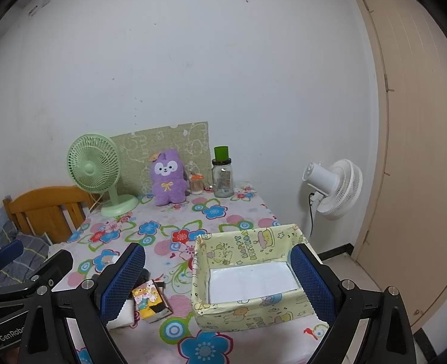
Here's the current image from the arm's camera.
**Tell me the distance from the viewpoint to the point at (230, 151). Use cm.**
I'd estimate 79.9 cm.

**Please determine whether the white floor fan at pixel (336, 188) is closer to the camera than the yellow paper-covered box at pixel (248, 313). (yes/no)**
no

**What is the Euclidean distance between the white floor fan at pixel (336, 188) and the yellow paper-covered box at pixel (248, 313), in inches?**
Just about 27.3 in.

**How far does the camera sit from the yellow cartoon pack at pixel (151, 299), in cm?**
It's about 25.8 cm away.

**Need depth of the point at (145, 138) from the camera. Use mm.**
The camera is 721 mm from the point at (145, 138).

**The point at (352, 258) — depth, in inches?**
44.7 in or so.

